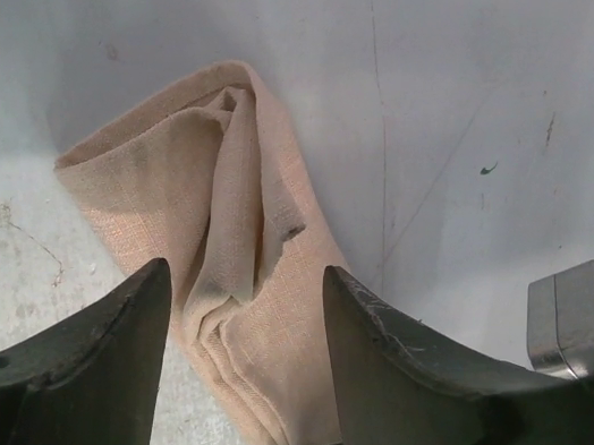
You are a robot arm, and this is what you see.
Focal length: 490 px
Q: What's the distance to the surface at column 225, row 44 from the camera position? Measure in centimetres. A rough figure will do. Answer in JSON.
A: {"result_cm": 18}
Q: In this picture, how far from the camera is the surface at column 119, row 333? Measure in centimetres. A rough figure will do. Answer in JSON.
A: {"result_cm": 9}
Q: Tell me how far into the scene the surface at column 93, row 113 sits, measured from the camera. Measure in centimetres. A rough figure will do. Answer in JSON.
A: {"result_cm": 17}
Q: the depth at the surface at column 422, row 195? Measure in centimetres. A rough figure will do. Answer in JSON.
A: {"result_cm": 26}
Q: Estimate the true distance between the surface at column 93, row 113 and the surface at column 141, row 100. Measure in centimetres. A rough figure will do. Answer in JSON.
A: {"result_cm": 2}
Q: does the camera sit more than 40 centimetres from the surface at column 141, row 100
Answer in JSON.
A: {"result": false}
